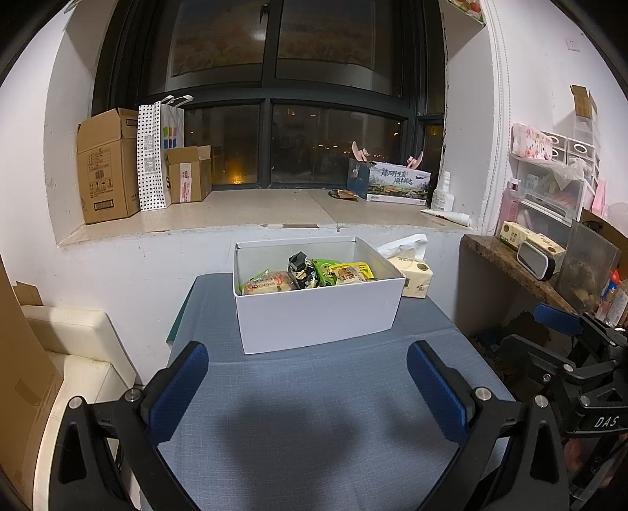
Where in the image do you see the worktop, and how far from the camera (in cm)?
(314, 412), 29.4 cm

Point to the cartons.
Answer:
[107,165]

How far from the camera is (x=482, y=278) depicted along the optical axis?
2.745 ft

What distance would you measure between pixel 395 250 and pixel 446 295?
0.471 m

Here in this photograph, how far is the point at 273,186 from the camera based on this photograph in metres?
1.059

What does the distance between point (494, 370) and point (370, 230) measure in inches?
39.02

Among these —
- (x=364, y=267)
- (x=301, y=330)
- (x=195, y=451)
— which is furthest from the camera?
(x=364, y=267)

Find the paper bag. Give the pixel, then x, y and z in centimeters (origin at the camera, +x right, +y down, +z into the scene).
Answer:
(156, 155), at (-52.5, -39.9, 63.8)

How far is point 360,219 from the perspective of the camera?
67.3cm

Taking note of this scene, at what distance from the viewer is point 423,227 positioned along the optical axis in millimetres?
674

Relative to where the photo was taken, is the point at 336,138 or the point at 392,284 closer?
the point at 392,284

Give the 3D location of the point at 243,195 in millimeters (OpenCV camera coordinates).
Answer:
(-258, -296, 888)

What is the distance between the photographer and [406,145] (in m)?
1.045

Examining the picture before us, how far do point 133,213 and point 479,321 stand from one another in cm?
159.7

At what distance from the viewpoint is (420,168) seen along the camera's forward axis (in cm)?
106.2

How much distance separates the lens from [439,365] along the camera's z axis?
0.084m

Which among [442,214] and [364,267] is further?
[442,214]

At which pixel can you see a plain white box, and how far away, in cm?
[318, 314], 37.8 cm

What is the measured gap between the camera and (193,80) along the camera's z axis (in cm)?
74.3

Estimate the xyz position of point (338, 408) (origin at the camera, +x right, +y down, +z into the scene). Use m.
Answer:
(0.041, 0.193, 0.301)

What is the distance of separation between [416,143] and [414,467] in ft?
4.191
